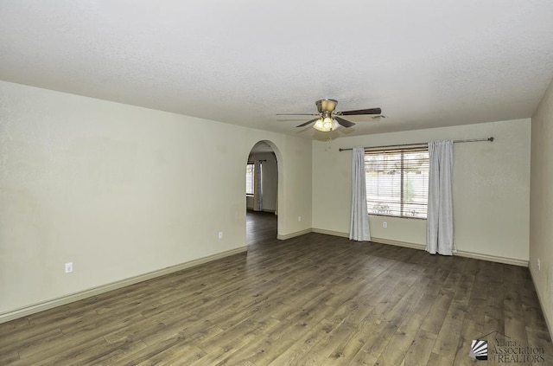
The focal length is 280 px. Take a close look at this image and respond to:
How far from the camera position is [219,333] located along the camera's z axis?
103 inches

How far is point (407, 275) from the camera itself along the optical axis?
418 cm

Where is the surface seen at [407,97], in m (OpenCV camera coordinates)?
(1.58, -1.03, 3.34)

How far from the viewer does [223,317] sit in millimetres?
2912

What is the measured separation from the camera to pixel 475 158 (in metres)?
4.97

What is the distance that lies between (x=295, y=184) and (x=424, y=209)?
2.83 m

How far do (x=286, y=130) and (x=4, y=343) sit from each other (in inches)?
191

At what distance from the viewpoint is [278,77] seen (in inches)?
105

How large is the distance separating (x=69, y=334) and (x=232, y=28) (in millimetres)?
3072

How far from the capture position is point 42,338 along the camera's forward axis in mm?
2551

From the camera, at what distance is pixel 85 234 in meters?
3.39

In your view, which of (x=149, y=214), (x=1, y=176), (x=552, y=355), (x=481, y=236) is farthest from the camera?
(x=481, y=236)

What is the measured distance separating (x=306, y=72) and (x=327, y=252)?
150 inches

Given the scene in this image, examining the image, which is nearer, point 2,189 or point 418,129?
point 2,189

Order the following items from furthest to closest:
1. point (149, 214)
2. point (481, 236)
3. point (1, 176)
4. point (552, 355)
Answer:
point (481, 236) → point (149, 214) → point (1, 176) → point (552, 355)

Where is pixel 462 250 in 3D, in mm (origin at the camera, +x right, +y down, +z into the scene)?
(3486, 1262, 5172)

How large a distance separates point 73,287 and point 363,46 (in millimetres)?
4008

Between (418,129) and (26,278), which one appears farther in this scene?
(418,129)

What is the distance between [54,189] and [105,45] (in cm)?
201

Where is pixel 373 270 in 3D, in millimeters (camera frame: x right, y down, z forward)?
(1548, 1389, 4398)

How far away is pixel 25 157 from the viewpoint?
2971mm

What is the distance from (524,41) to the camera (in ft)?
6.34
